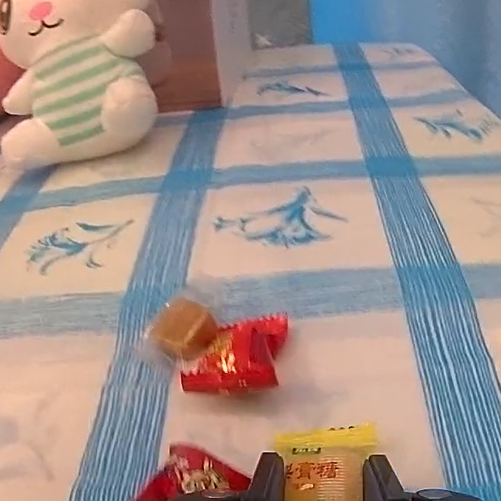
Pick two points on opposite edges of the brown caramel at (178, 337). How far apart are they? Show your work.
Real size ~ 2.6 cm
Edge pixels: (164, 356), (204, 304)
Size in pixels = sqrt((204 - 164)**2 + (356 - 304)**2) = 66 px
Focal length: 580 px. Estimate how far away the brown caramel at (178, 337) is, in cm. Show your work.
Distance from the camera = focal length * real size / size in pixels = 580 * 2.6 / 66 = 22.8 cm
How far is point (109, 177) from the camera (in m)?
0.34
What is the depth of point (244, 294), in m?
0.24
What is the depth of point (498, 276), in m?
0.25
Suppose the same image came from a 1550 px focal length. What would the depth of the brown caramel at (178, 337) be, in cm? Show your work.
Distance from the camera = focal length * real size / size in pixels = 1550 * 2.6 / 66 = 61.1 cm
